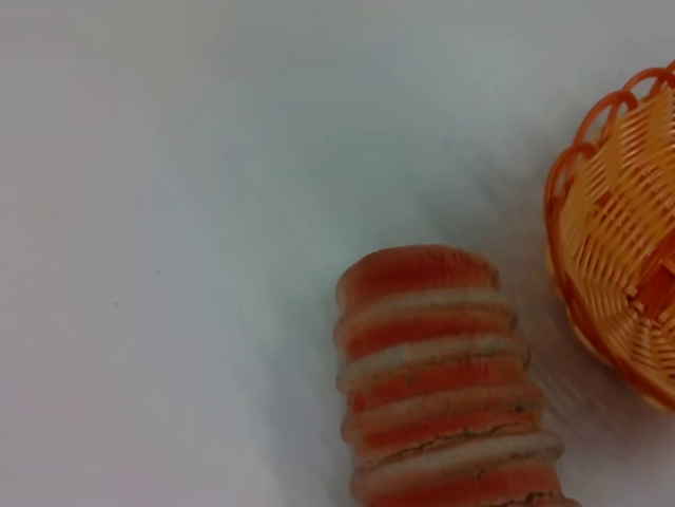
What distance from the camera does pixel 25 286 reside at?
21.4 centimetres

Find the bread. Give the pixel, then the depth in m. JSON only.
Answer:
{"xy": [438, 381], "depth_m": 0.185}

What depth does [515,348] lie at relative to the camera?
0.194 m

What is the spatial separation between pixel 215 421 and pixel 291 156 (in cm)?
10.7

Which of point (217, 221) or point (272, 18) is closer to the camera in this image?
point (217, 221)

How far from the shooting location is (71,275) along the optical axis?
0.718 feet

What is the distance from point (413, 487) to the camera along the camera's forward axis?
0.173 metres

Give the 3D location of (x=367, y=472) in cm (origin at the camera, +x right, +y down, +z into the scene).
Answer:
(1.1, 6.1, 18.3)

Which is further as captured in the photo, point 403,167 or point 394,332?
point 403,167

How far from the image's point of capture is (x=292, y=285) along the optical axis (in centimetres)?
23.1

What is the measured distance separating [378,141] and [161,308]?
0.112 metres

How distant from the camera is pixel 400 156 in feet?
0.869

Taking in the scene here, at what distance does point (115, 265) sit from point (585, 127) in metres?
0.171

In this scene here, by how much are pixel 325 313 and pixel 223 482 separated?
0.065 m

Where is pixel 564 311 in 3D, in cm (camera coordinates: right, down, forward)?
(8.9, 2.1, 24.6)

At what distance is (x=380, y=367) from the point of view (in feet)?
0.629

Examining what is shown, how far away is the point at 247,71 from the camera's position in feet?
0.887

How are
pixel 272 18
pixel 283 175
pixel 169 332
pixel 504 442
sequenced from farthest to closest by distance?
pixel 272 18 > pixel 283 175 > pixel 169 332 > pixel 504 442
